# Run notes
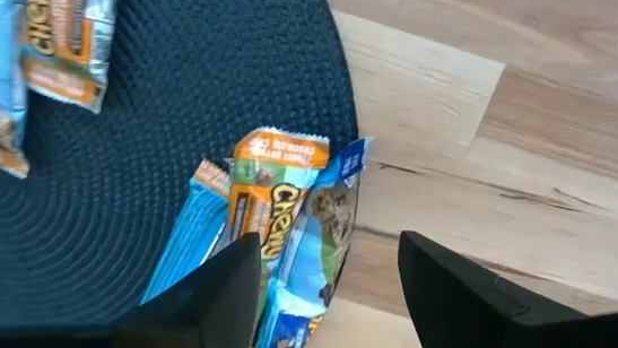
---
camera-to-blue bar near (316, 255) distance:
157 millimetres.
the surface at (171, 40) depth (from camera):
159 millimetres.
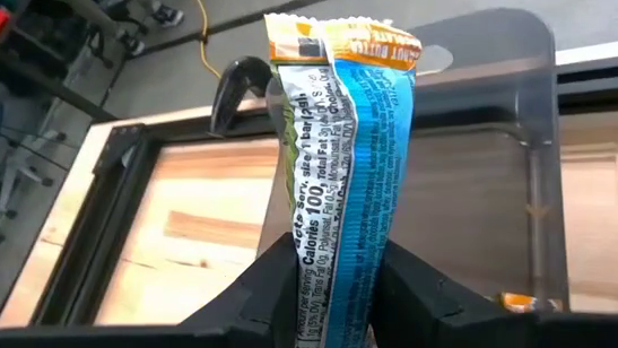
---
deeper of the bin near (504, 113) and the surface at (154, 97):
The surface at (154, 97).
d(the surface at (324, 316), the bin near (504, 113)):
174 millimetres.
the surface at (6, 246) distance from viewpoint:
2407 millimetres.
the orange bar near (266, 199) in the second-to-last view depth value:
149 millimetres.
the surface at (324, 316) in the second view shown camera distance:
84 millimetres.
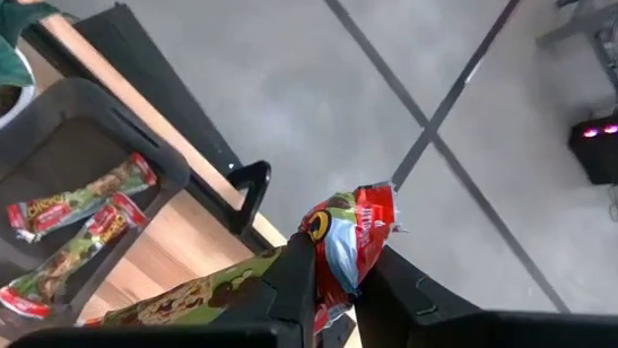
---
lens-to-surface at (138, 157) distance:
382 millimetres.
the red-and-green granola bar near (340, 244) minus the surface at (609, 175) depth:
-2468 millimetres.
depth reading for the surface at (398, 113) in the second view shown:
80 millimetres.
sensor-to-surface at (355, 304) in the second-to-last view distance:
85 millimetres.
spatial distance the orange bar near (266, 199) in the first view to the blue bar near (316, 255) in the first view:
33 millimetres.
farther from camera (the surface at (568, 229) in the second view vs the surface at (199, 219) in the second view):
The surface at (199, 219) in the second view.
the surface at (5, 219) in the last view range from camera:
328 millimetres.
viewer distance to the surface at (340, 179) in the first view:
153 millimetres.
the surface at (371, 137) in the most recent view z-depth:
1738 millimetres.
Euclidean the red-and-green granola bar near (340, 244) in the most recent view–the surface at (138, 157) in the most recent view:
349 millimetres.
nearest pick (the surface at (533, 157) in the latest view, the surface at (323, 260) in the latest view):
The surface at (323, 260) in the latest view.
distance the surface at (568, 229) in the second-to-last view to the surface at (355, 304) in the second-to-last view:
154 millimetres.
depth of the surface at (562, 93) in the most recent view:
2731 millimetres.
